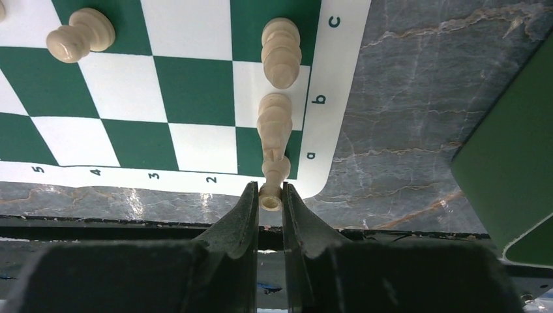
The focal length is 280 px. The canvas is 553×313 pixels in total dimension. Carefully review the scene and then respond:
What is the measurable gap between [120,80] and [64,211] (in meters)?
0.135

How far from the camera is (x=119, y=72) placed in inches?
5.32

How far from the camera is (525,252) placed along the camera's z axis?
134 millimetres

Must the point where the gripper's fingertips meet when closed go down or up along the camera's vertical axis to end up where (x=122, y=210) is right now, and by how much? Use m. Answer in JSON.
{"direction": "down", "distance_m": 0.023}

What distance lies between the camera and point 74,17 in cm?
11.3

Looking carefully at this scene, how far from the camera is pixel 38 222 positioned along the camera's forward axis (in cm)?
22.2

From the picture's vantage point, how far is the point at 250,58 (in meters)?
0.130

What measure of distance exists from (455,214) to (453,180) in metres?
0.039

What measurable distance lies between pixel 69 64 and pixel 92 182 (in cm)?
8.4

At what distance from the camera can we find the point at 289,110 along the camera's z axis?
140mm

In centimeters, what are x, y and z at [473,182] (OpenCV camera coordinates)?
(10.6, 1.4, 14.9)

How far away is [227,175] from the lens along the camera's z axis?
18.0 centimetres

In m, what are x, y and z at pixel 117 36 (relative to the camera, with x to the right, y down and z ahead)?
(-0.071, -0.054, 0.124)

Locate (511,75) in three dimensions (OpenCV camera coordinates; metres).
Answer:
(0.114, -0.039, 0.135)

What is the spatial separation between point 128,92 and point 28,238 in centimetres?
19.2

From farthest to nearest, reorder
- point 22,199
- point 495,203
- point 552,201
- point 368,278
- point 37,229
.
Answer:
point 37,229, point 22,199, point 495,203, point 552,201, point 368,278

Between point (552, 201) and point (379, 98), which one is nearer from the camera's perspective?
point (552, 201)

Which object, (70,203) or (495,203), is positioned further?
(70,203)

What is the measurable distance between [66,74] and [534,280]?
383 millimetres

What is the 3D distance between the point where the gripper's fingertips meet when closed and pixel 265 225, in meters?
0.077

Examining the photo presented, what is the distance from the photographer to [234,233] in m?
0.083

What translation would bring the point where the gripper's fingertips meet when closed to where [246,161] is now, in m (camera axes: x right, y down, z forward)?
(-0.015, -0.015, 0.022)

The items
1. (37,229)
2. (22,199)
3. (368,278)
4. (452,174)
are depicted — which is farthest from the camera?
(37,229)

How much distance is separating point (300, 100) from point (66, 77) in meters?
0.116

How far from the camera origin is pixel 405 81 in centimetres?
13.8

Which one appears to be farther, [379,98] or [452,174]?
[452,174]

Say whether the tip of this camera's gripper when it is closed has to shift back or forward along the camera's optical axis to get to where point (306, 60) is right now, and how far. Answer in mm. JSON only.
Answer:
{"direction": "back", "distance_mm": 19}
